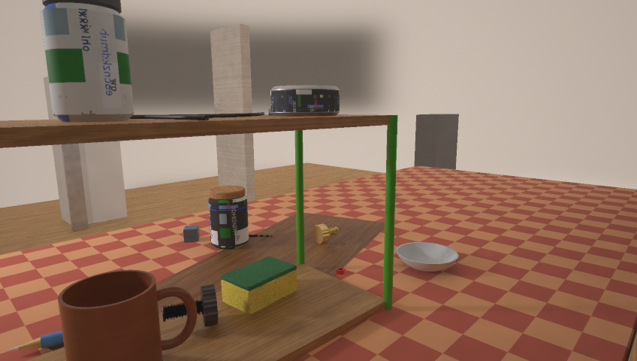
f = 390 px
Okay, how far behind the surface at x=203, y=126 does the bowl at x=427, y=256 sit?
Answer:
39.0 centimeters
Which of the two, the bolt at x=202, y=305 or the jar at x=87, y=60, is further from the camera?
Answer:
the bolt
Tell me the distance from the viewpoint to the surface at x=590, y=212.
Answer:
101.5 centimeters
